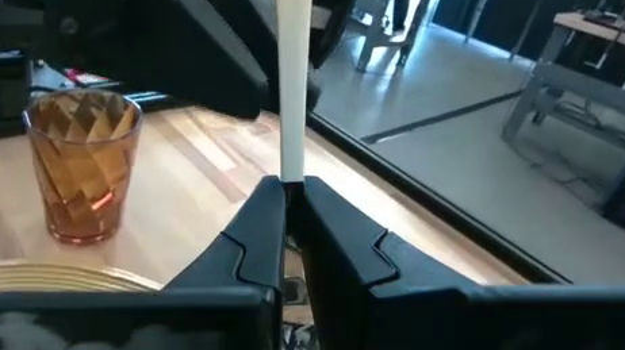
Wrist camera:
range to the amber cup: 38 cm
the amber cup longest visible dimension: 13 cm
breadth of the amber cup: 7 cm
